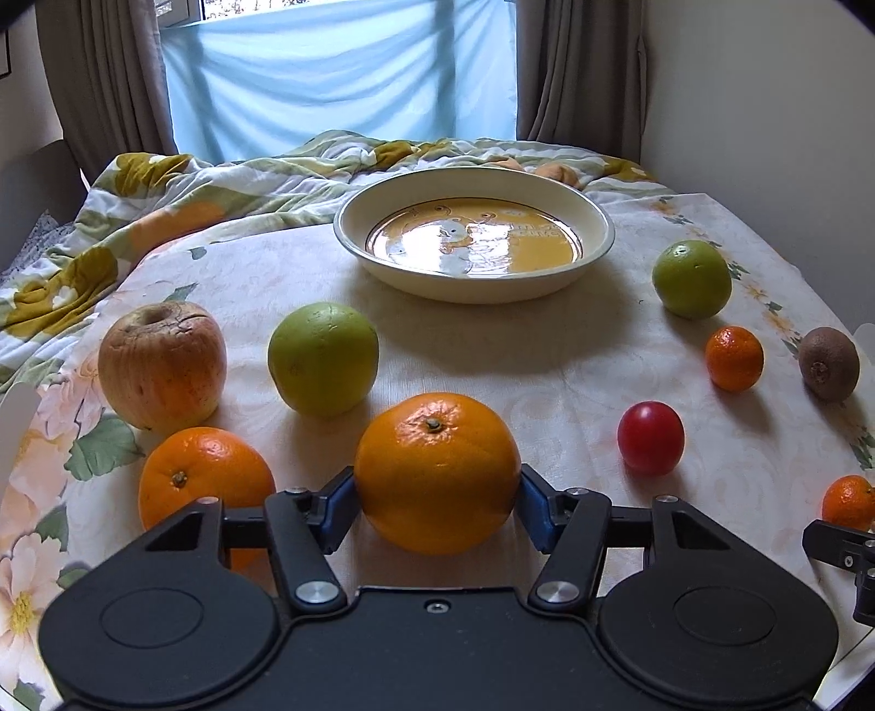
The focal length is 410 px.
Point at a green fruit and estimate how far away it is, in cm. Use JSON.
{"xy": [322, 358], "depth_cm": 16.0}
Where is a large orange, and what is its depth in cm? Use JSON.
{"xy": [437, 470], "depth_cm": 11.2}
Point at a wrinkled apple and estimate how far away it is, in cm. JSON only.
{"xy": [162, 363], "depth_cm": 14.5}
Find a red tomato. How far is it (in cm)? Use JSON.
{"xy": [651, 437], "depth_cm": 14.8}
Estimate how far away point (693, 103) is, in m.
0.775
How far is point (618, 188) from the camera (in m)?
0.826
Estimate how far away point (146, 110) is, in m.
0.881
